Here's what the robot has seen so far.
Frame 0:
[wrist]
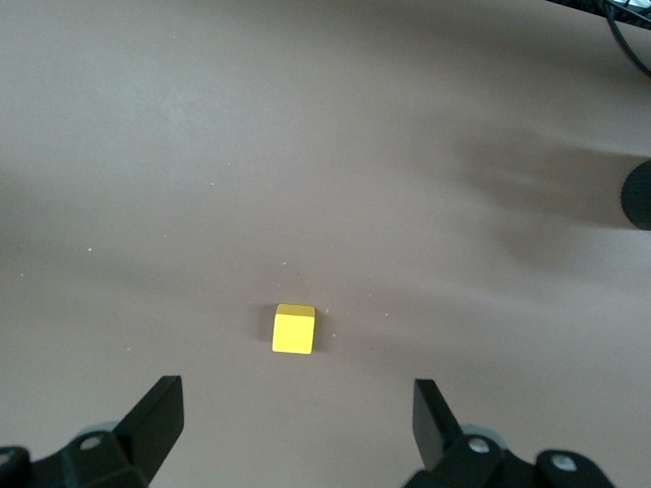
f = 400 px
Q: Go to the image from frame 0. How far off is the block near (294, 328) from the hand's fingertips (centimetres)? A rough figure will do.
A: 34
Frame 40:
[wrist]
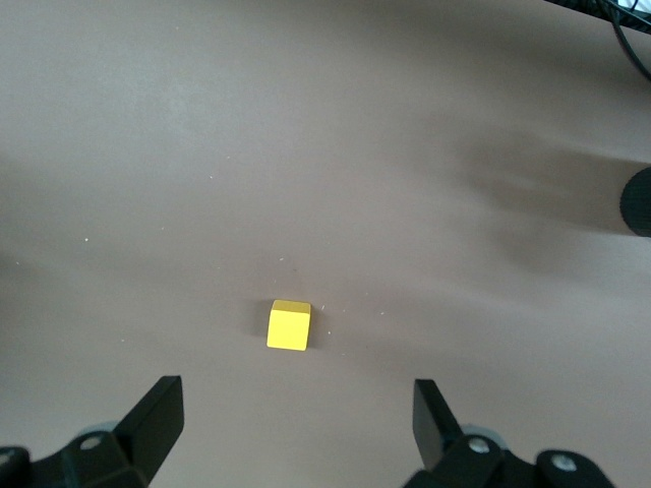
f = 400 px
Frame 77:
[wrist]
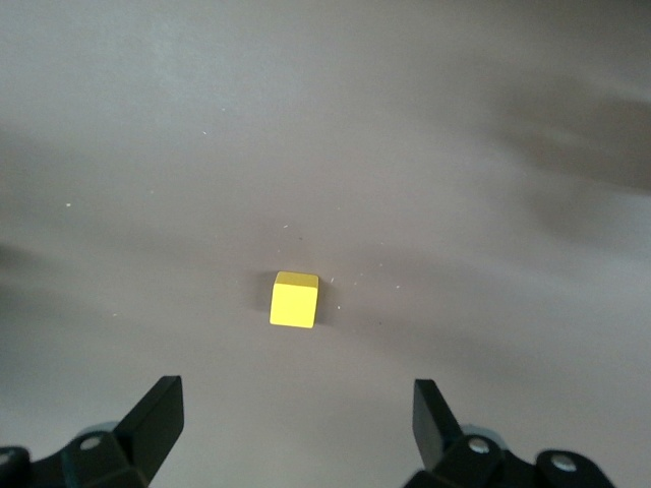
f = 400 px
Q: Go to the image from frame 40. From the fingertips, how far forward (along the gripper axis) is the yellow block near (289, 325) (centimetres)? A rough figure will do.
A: 32
